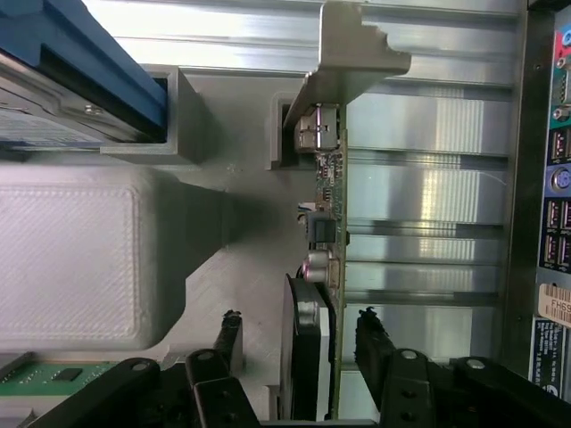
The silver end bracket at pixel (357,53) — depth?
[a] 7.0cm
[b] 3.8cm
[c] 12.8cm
a
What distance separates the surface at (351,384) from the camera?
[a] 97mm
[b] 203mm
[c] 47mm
b
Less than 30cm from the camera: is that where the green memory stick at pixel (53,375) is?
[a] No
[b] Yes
b
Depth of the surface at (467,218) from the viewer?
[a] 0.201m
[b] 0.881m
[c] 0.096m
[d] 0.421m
a
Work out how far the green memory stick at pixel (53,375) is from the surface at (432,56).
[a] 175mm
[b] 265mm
b
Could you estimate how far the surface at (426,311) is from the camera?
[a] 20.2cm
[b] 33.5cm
a
